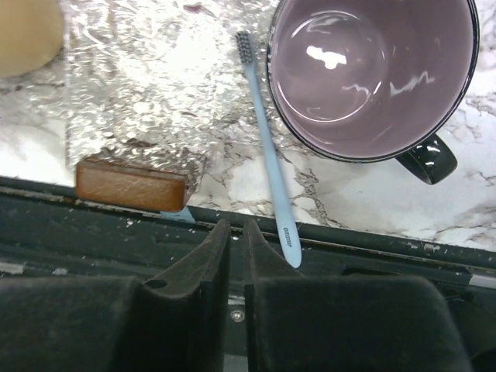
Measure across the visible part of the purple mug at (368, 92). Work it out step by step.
True size ≈ 8.4 cm
Edges: (270, 92), (466, 92)
Size in pixels = 466 - 270 = 196 px
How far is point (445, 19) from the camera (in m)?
0.132
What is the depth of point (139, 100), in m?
0.219
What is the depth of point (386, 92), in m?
0.192
